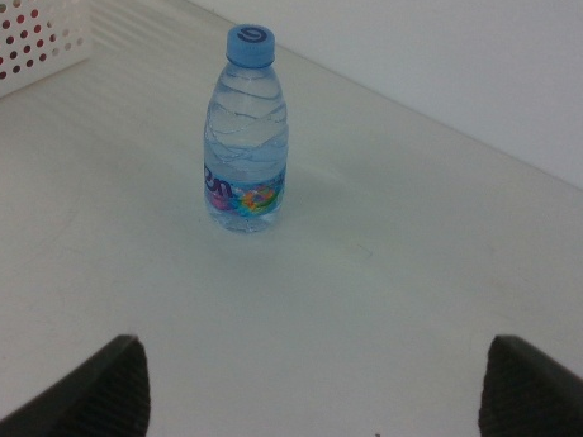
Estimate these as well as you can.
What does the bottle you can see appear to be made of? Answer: It appears to be made of clear plastic.
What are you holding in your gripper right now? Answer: Nothing; the gripper looks open and empty.
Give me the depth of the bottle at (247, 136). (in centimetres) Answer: 40.8 cm.
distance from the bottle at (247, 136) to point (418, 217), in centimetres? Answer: 19.9 cm.
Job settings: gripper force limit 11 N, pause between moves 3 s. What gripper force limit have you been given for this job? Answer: The gripper force limit is 11 N.
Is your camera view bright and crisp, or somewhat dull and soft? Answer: It's somewhat dull and soft, with muted, low-contrast lighting.
